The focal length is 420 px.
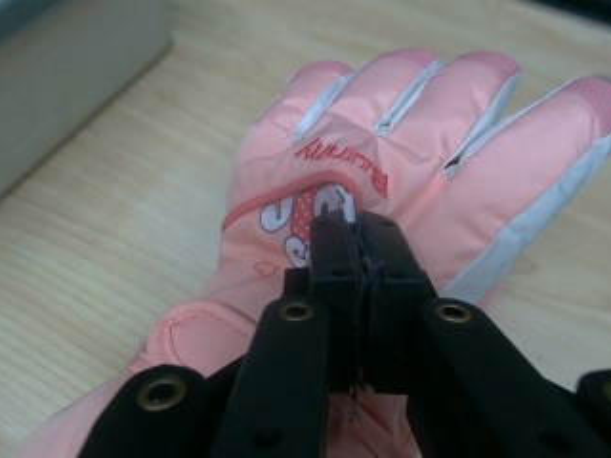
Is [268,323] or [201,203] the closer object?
[268,323]

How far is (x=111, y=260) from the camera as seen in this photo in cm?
21.6

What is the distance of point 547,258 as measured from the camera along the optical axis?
23.0 centimetres

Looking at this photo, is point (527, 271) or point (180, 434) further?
point (527, 271)

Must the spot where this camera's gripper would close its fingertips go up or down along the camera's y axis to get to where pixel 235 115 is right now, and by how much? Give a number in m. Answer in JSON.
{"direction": "up", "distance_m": 0.080}

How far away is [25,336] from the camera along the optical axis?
0.195m

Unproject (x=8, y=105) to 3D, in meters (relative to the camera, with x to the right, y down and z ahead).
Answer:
(-0.146, -0.061, 0.204)

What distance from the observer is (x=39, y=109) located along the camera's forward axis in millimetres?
222

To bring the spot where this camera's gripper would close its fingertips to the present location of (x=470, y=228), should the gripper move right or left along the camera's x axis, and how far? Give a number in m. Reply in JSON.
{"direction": "right", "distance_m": 0.037}

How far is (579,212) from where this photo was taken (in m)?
0.247

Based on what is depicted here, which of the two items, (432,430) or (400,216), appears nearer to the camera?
(432,430)

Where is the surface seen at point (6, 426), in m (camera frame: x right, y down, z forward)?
(-0.127, 0.084, 0.177)

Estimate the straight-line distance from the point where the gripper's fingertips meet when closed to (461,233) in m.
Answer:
0.036

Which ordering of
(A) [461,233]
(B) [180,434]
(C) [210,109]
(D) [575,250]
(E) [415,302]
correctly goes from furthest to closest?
(C) [210,109]
(D) [575,250]
(A) [461,233]
(E) [415,302]
(B) [180,434]

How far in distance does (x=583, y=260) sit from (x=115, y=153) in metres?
0.279

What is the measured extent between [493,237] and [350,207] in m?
0.041

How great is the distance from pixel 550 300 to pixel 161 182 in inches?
8.85

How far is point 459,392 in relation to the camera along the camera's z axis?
0.057 meters

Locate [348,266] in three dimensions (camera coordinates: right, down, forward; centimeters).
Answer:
(0.9, 0.7, 8.3)

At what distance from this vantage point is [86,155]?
9.78 inches

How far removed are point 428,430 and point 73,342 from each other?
18.1cm

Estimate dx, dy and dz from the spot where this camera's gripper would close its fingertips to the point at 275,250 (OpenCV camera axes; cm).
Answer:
(-2.0, 0.1, 3.0)

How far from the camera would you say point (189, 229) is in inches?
8.95

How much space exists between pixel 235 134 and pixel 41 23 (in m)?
0.112

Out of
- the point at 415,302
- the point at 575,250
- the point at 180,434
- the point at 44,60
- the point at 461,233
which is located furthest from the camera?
the point at 575,250

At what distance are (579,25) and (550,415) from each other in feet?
1.313

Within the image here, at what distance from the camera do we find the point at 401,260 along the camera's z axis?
83 mm
